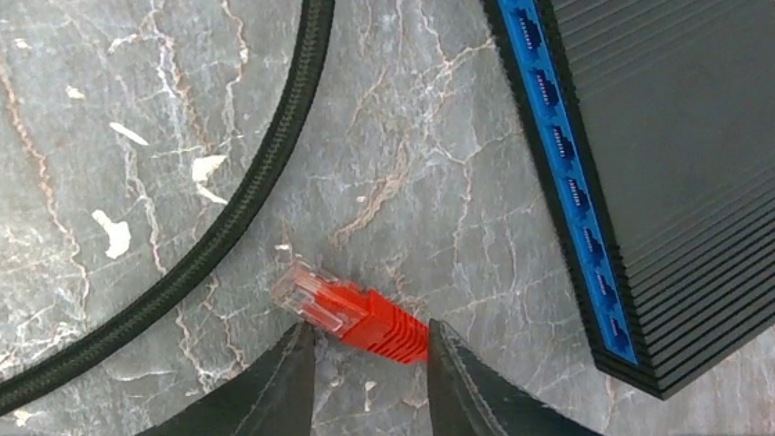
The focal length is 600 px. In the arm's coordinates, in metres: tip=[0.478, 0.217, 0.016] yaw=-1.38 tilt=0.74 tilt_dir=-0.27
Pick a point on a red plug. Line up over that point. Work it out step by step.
Red plug: pixel (350, 310)
Going straight down, the gripper lands at: (370, 332)
Gap right in the image ≈ -0.005 m
Gap up in the image ≈ 0.006 m
Image right, in the arm's axes = (cos(yaw), sin(yaw)) = (cos(-1.38), sin(-1.38)) = (0.190, -0.982)
Image up, in the arm's axes = (-sin(yaw), cos(yaw)) = (0.982, 0.190)
Move = gap right × image right + gap up × image up = -0.005 × (0.190, -0.982) + 0.006 × (0.982, 0.190) = (0.005, 0.006) m
Goal = tip + move = (0.478, 0.217) + (0.005, 0.006) = (0.483, 0.223) m
Distance to move = √(0.005² + 0.006²) = 0.008 m
Already lined up (within 0.02 m)? 0.008 < 0.02, so yes
